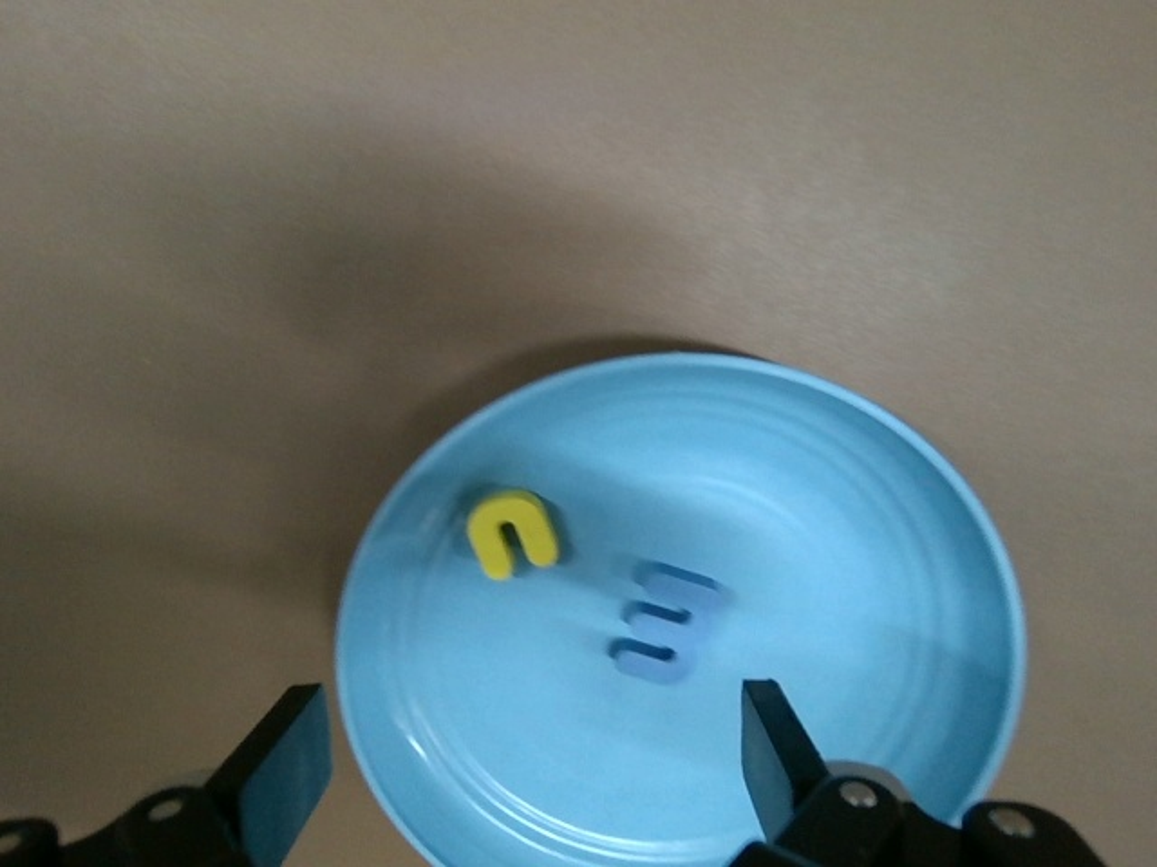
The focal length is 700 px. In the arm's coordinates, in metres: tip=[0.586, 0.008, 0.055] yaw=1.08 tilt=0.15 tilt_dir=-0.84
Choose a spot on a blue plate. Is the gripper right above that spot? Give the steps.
Blue plate: pixel (516, 741)
Spot straight below the gripper: (554, 584)
Offset right in the picture ≈ -0.014 m
Offset up in the picture ≈ -0.056 m
Picture right, in the arm's axes = (cos(yaw), sin(yaw)) = (cos(1.08), sin(1.08)) = (0.471, 0.882)
Picture up, in the arm's axes = (-sin(yaw), cos(yaw)) = (-0.882, 0.471)
Move = offset right · picture right + offset up · picture up = -0.014 · (0.471, 0.882) + (-0.056) · (-0.882, 0.471) = (0.043, -0.039) m
New position = tip + move = (0.586, 0.008) + (0.043, -0.039) = (0.629, -0.031) m
Distance to move = √(0.043² + (-0.039)²) = 0.058 m
Lined up (within 0.02 m)? 0.058 ≥ 0.02, so no
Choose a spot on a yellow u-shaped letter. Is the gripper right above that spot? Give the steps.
Yellow u-shaped letter: pixel (519, 510)
Spot straight below the gripper: (554, 584)
Offset right in the picture ≈ -0.009 m
Offset up in the picture ≈ 0.027 m
Picture right, in the arm's axes = (cos(yaw), sin(yaw)) = (cos(1.08), sin(1.08)) = (0.471, 0.882)
Picture up, in the arm's axes = (-sin(yaw), cos(yaw)) = (-0.882, 0.471)
Move = offset right · picture right + offset up · picture up = -0.009 · (0.471, 0.882) + 0.027 · (-0.882, 0.471) = (-0.028, 0.005) m
New position = tip + move = (0.586, 0.008) + (-0.028, 0.005) = (0.558, 0.013) m
Distance to move = √((-0.028)² + 0.005²) = 0.028 m
Lined up (within 0.02 m)? 0.028 ≥ 0.02, so no
